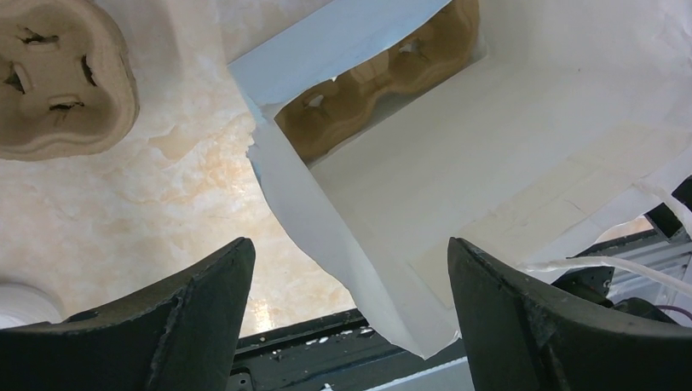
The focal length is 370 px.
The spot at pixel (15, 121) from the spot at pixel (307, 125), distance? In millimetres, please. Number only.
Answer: 216
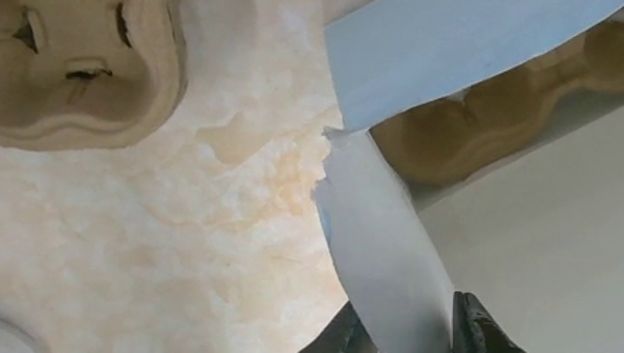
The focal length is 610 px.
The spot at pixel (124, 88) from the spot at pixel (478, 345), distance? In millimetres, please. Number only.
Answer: 266
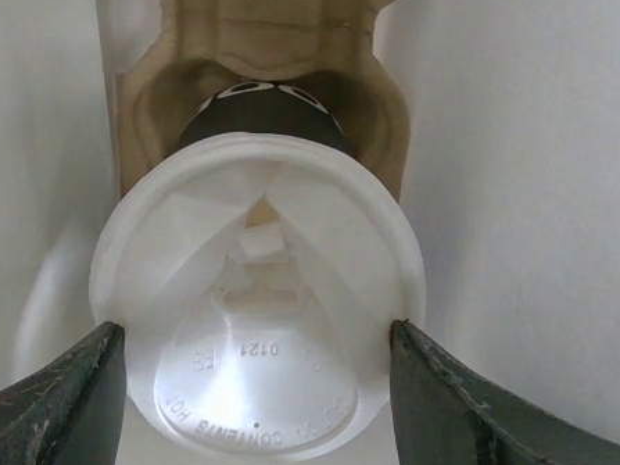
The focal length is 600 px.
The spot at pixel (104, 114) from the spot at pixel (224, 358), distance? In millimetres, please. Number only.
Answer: 146
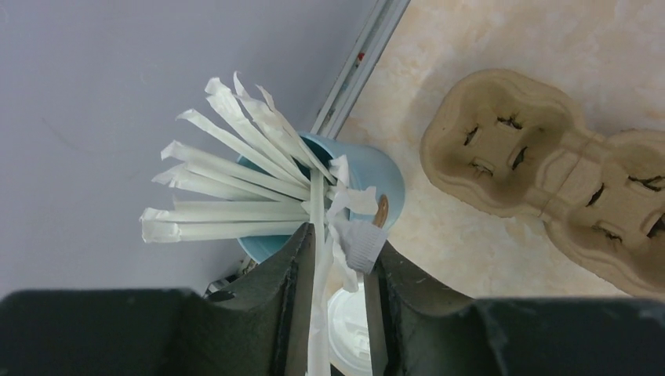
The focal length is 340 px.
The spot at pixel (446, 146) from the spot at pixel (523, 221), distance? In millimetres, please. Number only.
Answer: 110
